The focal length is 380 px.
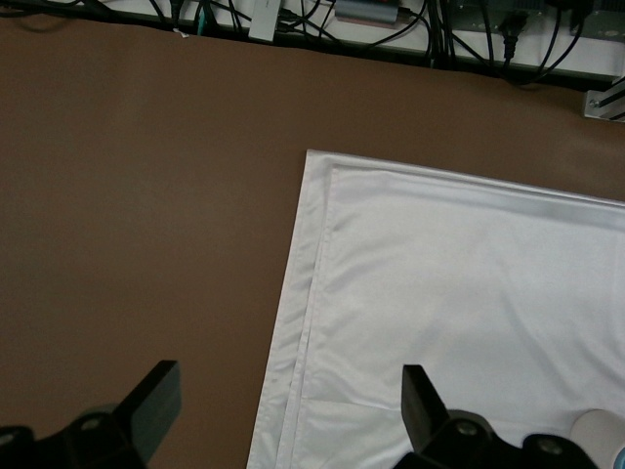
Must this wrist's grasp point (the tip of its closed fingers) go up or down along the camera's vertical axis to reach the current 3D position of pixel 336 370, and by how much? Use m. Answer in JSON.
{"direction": "down", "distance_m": 0.136}

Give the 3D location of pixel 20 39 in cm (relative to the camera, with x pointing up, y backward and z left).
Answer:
(31.4, -59.5, 46.7)

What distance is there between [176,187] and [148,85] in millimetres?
167

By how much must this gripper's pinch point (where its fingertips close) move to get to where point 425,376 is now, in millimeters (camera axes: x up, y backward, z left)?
(11, 25, -51)

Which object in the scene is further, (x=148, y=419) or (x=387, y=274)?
(x=387, y=274)

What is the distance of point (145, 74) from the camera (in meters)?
0.590

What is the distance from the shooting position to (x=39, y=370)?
1.897 ft

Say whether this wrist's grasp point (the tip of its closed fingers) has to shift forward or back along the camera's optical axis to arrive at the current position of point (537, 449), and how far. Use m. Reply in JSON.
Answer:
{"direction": "back", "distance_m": 0.069}

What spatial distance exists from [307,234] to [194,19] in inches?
15.07

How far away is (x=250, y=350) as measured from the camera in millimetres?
574

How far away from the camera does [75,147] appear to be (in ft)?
1.930

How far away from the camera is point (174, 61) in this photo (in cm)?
58.9

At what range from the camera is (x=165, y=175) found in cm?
58.4

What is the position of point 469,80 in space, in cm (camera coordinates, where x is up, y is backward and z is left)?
(24.3, -57.9, -23.6)

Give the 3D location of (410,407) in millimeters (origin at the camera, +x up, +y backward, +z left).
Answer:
(-61, -135, -34)

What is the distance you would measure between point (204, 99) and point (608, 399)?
759mm

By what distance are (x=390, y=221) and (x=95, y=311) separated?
473 mm

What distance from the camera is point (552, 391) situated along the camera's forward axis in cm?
55.9

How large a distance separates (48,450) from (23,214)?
627 mm

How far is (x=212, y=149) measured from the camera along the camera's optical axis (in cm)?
58.3

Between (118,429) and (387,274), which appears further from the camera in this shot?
(387,274)

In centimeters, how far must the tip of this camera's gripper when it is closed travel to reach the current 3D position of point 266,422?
46.3

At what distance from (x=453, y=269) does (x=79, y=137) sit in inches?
24.14

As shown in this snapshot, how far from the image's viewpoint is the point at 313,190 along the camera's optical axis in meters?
0.575
